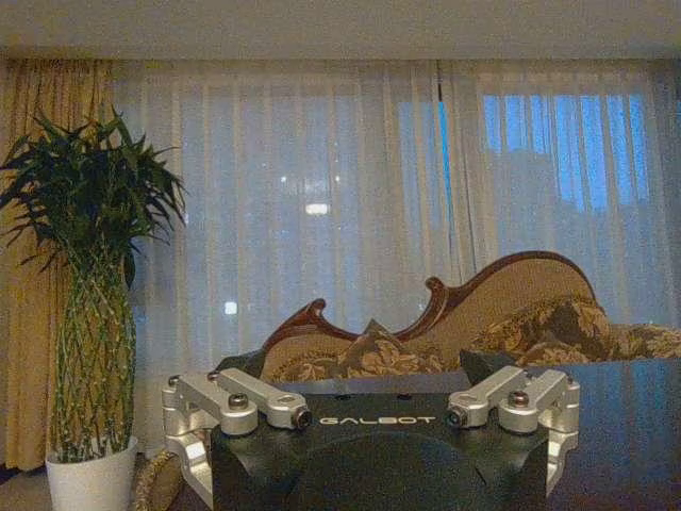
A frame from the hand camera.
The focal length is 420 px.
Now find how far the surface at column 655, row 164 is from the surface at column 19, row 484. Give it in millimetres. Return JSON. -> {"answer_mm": 4340}
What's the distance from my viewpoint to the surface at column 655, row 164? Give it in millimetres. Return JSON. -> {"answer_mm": 2861}
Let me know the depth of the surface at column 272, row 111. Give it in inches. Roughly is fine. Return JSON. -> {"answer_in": 105}
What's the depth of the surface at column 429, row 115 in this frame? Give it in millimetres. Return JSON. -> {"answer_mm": 2747}
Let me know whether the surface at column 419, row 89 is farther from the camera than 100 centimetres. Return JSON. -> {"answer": true}
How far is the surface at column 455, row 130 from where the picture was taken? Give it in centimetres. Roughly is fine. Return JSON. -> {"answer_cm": 278}
